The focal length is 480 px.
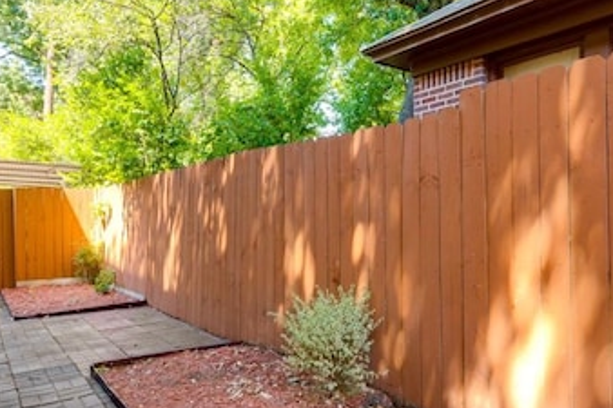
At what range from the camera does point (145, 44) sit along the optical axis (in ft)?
38.9

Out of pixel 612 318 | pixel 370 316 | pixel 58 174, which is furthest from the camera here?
pixel 58 174

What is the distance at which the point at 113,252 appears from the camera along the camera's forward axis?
348 inches

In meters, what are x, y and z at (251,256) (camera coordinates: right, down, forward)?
(-0.53, 0.52, 4.72)

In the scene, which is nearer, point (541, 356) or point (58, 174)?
point (541, 356)

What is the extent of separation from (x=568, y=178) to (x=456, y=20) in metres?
2.72

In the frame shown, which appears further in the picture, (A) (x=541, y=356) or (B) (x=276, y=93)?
(B) (x=276, y=93)

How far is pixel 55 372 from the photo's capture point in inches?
168

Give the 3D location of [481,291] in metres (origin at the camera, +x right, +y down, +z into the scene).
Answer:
(0.97, 0.48, 2.58)

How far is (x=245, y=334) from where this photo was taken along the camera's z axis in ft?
15.7

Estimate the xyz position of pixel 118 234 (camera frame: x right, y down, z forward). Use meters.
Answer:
(-3.26, 0.56, 8.56)

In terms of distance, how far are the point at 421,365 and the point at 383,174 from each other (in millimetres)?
1275

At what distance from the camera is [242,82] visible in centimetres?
1452

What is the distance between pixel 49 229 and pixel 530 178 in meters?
9.58

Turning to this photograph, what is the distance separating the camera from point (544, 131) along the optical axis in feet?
7.58

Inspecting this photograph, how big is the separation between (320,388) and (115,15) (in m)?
11.1

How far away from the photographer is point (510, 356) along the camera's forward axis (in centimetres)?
241

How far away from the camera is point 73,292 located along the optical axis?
8469mm

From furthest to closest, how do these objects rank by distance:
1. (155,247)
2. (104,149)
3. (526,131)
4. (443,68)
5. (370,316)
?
1. (104,149)
2. (155,247)
3. (443,68)
4. (370,316)
5. (526,131)

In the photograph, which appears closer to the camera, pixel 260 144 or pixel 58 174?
pixel 260 144

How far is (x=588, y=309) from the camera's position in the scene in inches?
82.6

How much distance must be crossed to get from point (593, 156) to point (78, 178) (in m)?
11.2

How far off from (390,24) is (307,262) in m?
6.42
